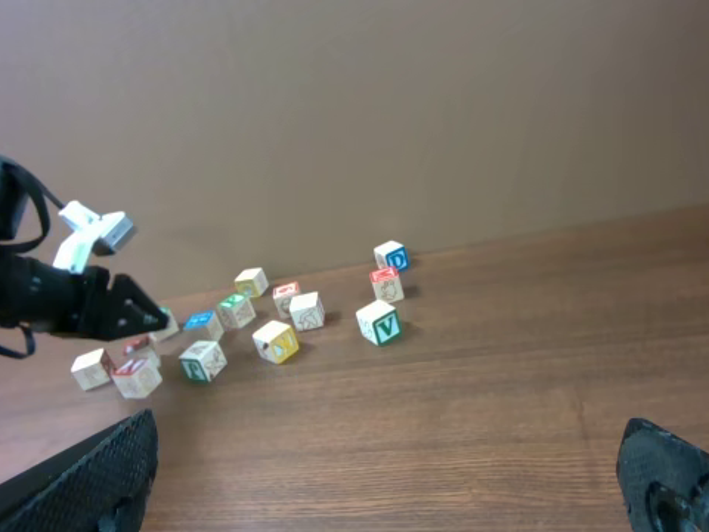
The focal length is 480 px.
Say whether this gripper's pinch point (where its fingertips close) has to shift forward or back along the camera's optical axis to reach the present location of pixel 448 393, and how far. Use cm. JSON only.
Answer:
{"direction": "forward", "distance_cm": 26.9}

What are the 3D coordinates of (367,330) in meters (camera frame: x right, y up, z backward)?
(0.013, -0.061, -0.454)

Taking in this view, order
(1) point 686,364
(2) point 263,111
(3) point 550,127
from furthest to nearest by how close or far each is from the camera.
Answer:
(2) point 263,111 > (3) point 550,127 > (1) point 686,364

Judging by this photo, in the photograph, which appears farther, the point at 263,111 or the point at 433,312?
the point at 263,111

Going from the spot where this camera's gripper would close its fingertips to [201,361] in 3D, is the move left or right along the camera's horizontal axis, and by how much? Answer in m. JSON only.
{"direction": "left", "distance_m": 0.154}

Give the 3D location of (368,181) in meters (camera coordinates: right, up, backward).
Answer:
(0.018, 0.104, -0.586)

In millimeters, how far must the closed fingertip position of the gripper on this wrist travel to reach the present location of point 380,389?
306

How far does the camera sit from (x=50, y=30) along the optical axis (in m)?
0.57

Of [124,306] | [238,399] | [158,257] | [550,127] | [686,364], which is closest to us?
[686,364]

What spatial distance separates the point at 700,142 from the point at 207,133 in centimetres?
56.5

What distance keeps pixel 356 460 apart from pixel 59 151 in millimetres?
570

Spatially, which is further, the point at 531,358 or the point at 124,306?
the point at 124,306

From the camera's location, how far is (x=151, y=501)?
0.36 metres

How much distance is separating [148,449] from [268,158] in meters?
0.53

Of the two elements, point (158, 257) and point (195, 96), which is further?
point (158, 257)

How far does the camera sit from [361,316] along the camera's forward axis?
17.90 inches

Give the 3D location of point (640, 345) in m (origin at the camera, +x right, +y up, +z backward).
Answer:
(0.217, -0.060, -0.347)

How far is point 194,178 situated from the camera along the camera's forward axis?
0.63 m

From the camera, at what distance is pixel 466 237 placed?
59.5cm

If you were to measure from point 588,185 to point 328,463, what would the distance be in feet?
1.38

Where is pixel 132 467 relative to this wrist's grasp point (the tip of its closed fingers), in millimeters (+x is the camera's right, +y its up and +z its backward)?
(-47, -2, 5)

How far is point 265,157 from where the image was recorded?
59.7cm

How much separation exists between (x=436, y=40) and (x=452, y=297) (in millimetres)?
271

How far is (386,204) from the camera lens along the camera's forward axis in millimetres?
596

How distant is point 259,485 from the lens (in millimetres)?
340

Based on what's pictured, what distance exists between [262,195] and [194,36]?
19.4 cm

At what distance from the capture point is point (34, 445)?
0.47 m
